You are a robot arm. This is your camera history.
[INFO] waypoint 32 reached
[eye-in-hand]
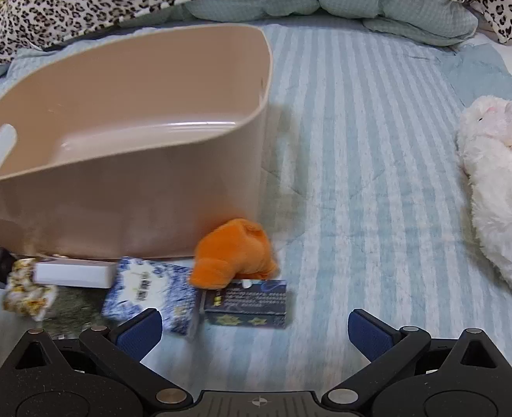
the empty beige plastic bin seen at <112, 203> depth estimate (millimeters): 148
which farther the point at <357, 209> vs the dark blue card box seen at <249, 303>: point at <357, 209>
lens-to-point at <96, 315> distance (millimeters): 165
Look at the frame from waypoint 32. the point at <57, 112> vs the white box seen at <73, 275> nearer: white box seen at <73, 275>
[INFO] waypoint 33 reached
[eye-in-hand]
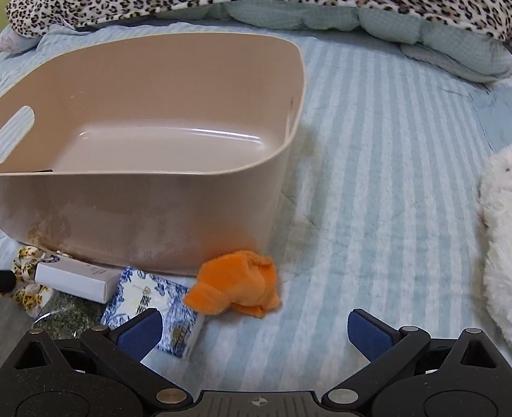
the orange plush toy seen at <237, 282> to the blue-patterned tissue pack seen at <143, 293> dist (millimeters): 67
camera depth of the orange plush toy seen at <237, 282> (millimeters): 157
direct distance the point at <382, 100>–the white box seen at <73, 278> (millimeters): 413
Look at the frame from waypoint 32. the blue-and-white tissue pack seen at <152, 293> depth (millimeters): 173
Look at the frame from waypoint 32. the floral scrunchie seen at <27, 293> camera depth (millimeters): 172
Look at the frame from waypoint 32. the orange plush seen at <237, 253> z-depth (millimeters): 165
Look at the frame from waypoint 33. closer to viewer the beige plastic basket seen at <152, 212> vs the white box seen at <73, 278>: beige plastic basket
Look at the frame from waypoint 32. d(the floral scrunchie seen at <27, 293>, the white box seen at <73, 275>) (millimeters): 66
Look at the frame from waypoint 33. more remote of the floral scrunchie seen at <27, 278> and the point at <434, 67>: point at <434, 67>
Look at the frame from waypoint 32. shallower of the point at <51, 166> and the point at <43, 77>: point at <51, 166>
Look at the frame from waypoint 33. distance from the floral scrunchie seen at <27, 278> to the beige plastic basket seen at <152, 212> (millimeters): 142
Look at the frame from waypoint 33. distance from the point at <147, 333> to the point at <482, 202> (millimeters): 329
